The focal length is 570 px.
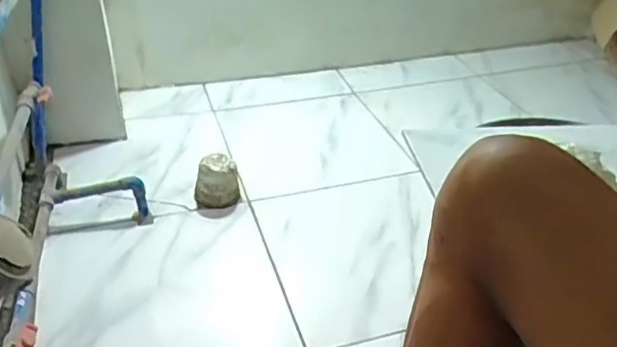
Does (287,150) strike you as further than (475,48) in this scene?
No

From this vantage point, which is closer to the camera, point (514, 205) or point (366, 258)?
point (514, 205)

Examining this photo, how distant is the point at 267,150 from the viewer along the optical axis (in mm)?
1337

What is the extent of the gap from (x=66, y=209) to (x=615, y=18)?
1992 millimetres

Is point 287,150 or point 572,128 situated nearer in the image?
point 572,128

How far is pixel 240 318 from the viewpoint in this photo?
3.073 feet

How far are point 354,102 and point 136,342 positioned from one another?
769mm

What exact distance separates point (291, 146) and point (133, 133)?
353 millimetres

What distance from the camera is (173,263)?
1.014 m

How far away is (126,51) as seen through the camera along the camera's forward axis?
1.278m

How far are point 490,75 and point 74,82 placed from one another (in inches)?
45.02

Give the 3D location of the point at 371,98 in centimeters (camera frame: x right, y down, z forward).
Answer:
(16.0, -19.0, 144.8)

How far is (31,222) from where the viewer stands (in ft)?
3.398

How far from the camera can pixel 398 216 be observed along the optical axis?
1116 millimetres

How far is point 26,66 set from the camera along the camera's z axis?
1079 millimetres

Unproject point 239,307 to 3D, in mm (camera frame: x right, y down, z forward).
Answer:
(-113, 220, 946)

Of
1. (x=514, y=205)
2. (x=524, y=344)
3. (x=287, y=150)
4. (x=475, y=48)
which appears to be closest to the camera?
(x=514, y=205)

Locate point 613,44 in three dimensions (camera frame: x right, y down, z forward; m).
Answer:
(1.000, -0.422, 1.880)

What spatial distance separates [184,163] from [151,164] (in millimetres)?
76

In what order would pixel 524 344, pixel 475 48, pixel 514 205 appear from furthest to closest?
pixel 475 48 > pixel 524 344 > pixel 514 205

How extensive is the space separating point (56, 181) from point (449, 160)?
710mm

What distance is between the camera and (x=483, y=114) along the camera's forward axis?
1621 mm

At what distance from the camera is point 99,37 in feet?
3.648
